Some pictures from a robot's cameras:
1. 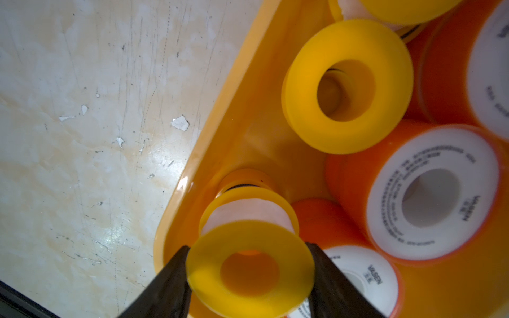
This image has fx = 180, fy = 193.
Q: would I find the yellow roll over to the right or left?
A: right
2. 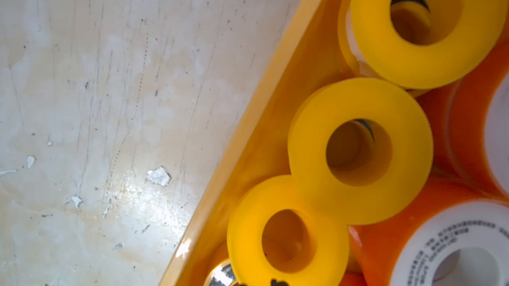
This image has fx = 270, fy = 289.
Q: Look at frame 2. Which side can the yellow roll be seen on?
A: right
